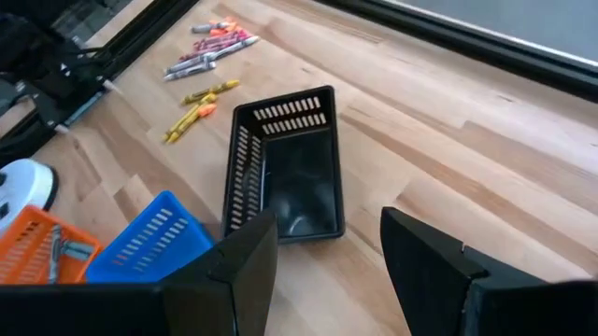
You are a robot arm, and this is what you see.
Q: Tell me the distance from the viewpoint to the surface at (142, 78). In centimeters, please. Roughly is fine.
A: 51
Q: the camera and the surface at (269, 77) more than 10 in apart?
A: yes
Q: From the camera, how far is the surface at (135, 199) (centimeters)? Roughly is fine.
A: 39
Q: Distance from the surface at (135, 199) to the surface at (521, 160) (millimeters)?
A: 440
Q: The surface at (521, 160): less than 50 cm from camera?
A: yes
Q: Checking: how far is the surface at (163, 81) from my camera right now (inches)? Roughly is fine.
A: 19
